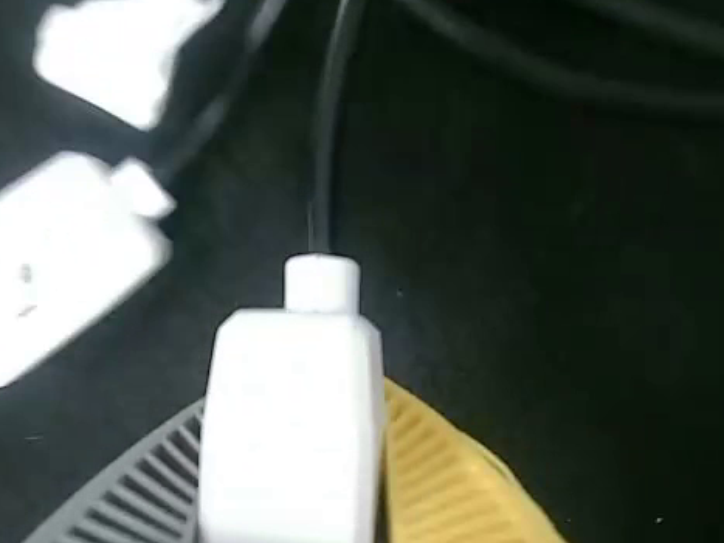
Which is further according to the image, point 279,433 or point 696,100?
point 696,100

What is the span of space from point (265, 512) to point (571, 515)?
0.109 m

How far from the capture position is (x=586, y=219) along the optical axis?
0.531 feet

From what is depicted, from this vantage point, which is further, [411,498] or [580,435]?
[580,435]

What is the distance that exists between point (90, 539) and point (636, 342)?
0.128m

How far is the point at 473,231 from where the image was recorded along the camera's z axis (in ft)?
0.534

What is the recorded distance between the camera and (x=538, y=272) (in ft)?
0.538

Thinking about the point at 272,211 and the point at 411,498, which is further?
the point at 272,211

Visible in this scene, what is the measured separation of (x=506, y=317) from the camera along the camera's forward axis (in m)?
0.166

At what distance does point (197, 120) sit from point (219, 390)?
82 mm

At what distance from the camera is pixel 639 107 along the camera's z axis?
157 millimetres

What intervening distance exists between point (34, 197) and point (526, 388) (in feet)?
0.389

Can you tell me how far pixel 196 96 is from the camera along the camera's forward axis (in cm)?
15.8

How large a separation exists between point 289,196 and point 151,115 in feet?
0.117

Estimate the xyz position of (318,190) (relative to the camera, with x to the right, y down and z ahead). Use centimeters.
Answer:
(-1.0, -1.8, 15.7)

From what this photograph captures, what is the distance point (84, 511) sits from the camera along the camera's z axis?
0.087m

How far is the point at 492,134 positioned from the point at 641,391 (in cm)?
6.9

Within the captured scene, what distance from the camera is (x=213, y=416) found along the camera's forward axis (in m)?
0.096

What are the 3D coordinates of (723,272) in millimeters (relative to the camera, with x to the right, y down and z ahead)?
(79, 0, 164)

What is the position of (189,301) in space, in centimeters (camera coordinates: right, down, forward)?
(-4.1, 0.7, 16.7)

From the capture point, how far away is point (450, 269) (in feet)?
0.539
